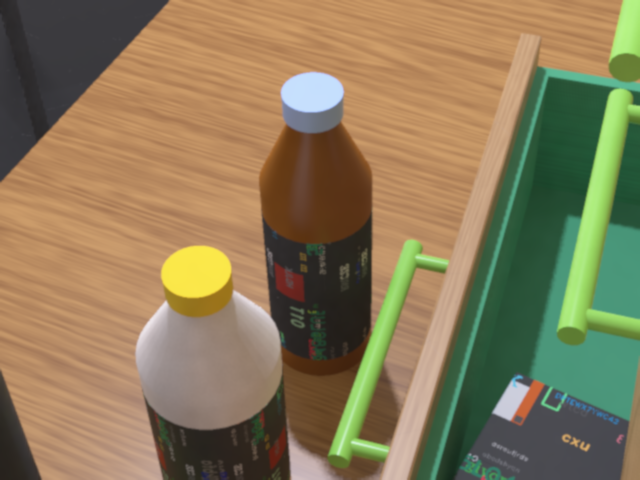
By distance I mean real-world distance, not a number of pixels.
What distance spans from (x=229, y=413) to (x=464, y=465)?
11.1 cm

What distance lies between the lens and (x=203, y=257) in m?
0.502

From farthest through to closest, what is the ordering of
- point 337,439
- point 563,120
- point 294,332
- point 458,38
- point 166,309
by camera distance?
1. point 458,38
2. point 563,120
3. point 294,332
4. point 337,439
5. point 166,309

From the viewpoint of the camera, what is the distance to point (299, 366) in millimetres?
670

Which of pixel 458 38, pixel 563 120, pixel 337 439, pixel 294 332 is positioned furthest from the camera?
pixel 458 38

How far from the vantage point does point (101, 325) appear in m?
0.702

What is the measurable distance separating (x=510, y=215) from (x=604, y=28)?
0.334 metres

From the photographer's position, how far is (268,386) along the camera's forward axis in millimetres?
526

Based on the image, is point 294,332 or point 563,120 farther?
point 563,120

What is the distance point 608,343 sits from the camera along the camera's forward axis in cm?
66.5

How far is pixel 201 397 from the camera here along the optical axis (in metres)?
0.510

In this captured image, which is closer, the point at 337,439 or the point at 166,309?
the point at 166,309

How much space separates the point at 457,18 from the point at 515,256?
0.269 m

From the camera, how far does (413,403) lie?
50.5 centimetres

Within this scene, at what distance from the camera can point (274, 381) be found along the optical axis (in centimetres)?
53.1

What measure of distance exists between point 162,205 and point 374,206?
5.57 inches

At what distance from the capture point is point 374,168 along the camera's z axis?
2.600 ft

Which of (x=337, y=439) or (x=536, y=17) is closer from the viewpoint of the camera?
(x=337, y=439)

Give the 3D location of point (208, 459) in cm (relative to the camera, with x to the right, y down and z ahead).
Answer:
(-5.2, 10.3, 54.2)

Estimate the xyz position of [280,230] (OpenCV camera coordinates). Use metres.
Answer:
(-0.020, -0.005, 0.593)

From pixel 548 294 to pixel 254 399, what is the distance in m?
0.241

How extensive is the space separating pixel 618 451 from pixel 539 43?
0.258m

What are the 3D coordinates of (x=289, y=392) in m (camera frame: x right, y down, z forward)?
(-0.018, 0.088, 0.664)
